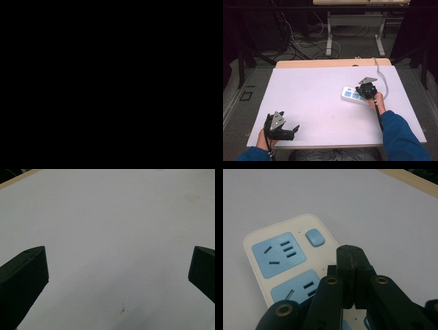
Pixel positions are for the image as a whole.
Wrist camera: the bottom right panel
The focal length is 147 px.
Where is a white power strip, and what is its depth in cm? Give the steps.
Pixel: (281, 266)
Opposite edges: (255, 275), (337, 244)
Size in the image = sqrt((337 - 255)^2 + (275 - 244)^2) = 88 px
Actual size: about 6.9 cm
Distance from the camera = focal length * actual size / size in the image = 147 * 6.9 / 88 = 11.5 cm
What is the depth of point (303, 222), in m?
0.140
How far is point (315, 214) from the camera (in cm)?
18.9
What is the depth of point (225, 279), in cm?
12.9
